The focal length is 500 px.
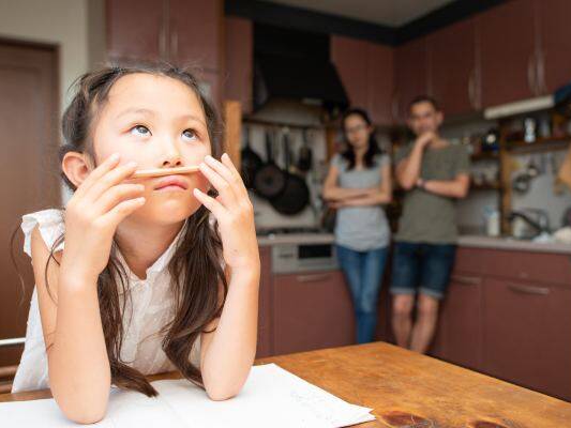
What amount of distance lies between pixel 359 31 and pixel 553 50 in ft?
5.11

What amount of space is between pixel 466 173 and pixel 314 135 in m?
1.39

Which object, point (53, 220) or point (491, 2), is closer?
point (53, 220)

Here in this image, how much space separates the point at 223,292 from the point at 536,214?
315 centimetres

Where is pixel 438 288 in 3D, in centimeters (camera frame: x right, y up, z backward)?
(92, -45, -310)

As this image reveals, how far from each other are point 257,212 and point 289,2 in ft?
5.26

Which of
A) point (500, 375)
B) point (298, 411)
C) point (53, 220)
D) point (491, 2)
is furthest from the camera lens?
point (491, 2)

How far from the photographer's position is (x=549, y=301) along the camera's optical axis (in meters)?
2.73

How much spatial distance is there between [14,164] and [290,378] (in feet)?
9.48

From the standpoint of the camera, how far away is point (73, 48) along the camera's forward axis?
3.09 metres

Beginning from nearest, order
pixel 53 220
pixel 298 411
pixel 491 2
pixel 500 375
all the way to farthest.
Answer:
pixel 298 411, pixel 53 220, pixel 500 375, pixel 491 2

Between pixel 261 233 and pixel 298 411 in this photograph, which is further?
pixel 261 233

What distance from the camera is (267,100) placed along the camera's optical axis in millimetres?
3395

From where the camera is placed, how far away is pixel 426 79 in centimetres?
391

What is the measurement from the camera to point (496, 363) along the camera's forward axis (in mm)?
2987

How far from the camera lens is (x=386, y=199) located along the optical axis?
10.3 feet

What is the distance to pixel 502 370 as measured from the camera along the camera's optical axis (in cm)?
295

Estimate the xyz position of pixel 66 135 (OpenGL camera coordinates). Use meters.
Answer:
(-0.35, 0.13, -0.79)

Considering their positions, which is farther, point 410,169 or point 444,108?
point 444,108

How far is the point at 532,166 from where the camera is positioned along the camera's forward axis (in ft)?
11.4

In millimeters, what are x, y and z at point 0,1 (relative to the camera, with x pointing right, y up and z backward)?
(-1698, 1267, -2908)

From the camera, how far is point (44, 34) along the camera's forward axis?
303 centimetres

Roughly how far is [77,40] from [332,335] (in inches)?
98.8
